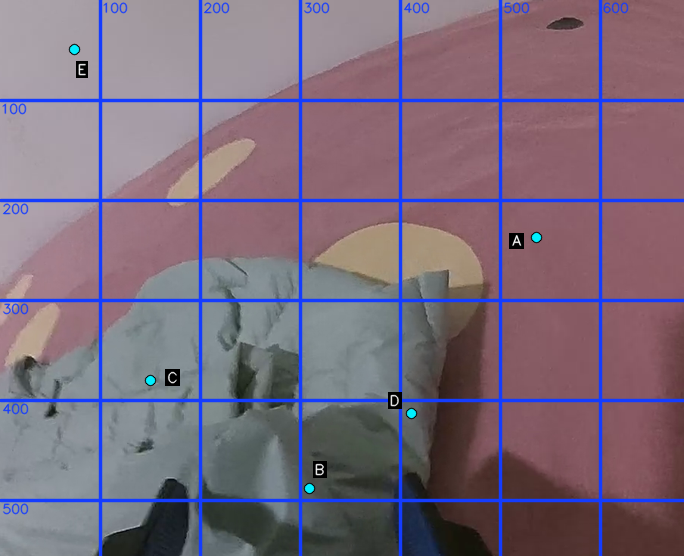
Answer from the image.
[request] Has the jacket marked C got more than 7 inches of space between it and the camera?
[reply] yes
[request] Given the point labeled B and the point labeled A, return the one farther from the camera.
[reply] I think the point labeled A.
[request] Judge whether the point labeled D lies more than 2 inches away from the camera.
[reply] yes
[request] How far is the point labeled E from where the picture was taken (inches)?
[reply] Close to 19.9 inches.
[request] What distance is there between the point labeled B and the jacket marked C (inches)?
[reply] I get 6.1 inches.
